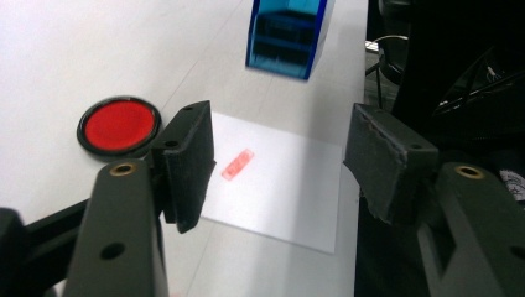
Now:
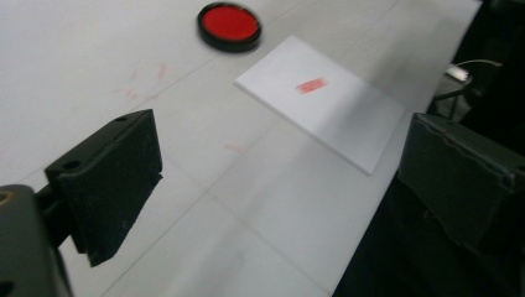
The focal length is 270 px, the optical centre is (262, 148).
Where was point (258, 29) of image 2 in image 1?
[156, 117]
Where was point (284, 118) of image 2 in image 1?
[220, 223]
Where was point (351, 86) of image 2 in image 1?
[280, 145]
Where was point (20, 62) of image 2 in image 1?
out of view
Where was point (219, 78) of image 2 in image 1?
hidden
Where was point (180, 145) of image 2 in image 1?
out of view
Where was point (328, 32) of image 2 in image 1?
[238, 87]
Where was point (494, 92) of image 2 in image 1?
[412, 79]
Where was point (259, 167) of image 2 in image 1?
out of view
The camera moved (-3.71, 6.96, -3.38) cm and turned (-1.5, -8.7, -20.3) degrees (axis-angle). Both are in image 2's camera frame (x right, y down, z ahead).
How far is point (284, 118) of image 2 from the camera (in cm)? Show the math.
Same point in image 1: (220, 223)
Lens distortion: small
Without the rotation = (220, 223) rotated by (1.5, 8.7, 20.3) degrees = (239, 203)
Parallax in y = 203 - 118 = 85 px
Pixels from centre = 203 - 148 = 55 px
Depth = (focal length * move down - pixels from centre * move ahead) / parallax = (270 * 6.96 - 55 * (-3.38)) / 85 = (1879.2 - (-185.9)) / 85 = 2065.1 / 85 = 24.3 cm
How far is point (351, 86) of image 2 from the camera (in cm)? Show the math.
Same point in image 1: (280, 145)
Lens distortion: small
Without the rotation = (280, 145) rotated by (1.5, 8.7, 20.3) degrees = (322, 152)
Parallax in y = 152 - 86 = 66 px
Pixels from centre = 152 - 148 = 4 px
Depth = (focal length * move down - pixels from centre * move ahead) / parallax = (270 * 6.96 - 4 * (-3.38)) / 66 = (1879.2 - (-13.52)) / 66 = 1892.72 / 66 = 28.7 cm
